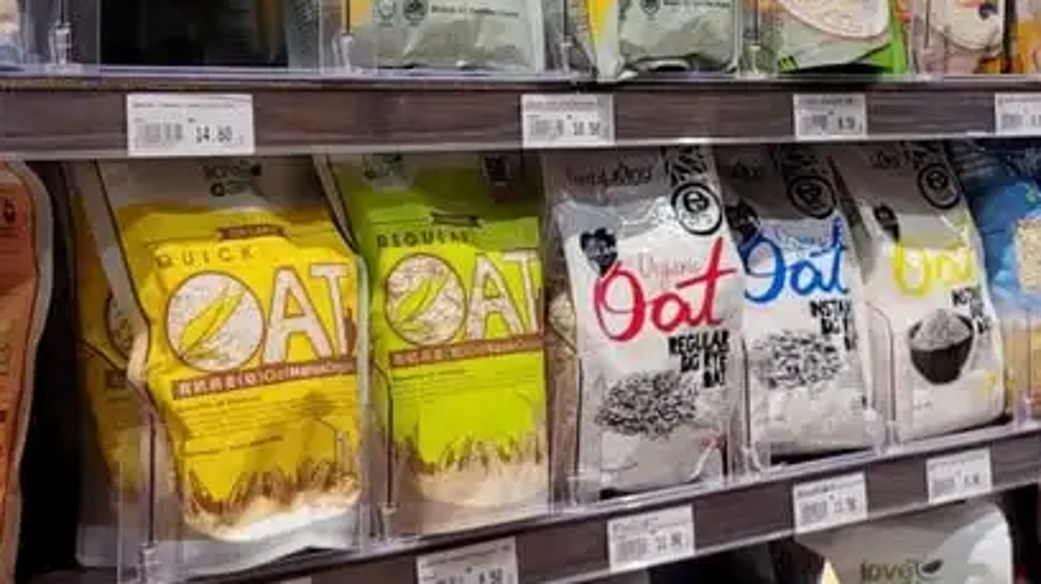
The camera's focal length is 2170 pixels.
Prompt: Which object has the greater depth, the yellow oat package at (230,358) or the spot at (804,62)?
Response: I think the spot at (804,62).

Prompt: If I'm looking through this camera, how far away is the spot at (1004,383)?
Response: 161.6 cm or so.

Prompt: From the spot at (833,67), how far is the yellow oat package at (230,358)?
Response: My estimate is 49.1 cm.

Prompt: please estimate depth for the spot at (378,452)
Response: I'd estimate 126.9 cm.

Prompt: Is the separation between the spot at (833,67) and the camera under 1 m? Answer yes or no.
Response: no

